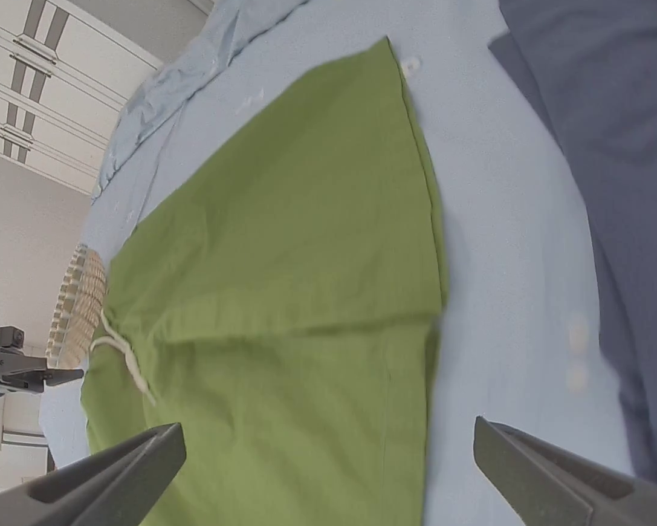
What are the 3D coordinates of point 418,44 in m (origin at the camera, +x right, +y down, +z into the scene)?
(0.079, -0.190, 0.235)

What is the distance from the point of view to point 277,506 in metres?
0.164

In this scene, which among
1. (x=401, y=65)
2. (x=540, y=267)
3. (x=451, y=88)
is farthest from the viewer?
(x=401, y=65)

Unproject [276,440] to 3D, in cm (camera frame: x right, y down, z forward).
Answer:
(-3.3, 11.3, 18.1)

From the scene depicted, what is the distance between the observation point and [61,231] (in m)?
2.100

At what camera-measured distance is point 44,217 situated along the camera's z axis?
6.381 ft

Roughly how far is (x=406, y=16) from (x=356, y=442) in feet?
1.184

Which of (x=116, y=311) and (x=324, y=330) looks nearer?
(x=324, y=330)

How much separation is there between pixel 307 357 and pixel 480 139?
16.8 centimetres

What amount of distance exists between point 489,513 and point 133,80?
1.696m

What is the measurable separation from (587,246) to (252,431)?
0.741 feet

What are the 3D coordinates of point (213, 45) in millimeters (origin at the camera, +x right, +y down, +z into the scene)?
(-237, -454, 550)

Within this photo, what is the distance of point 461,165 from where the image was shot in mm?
177

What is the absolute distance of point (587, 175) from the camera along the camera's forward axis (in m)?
0.122

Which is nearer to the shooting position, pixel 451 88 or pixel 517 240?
pixel 517 240

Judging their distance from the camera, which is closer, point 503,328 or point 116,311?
point 503,328

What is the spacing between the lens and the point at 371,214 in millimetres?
194

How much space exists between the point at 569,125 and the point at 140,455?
0.739 feet

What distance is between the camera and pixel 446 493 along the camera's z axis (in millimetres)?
120

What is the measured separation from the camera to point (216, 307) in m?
0.220

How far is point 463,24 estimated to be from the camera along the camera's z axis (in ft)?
0.693

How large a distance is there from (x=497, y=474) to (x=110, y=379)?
1.407 feet

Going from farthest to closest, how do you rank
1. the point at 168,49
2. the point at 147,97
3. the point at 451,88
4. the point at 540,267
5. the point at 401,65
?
the point at 168,49, the point at 147,97, the point at 401,65, the point at 451,88, the point at 540,267
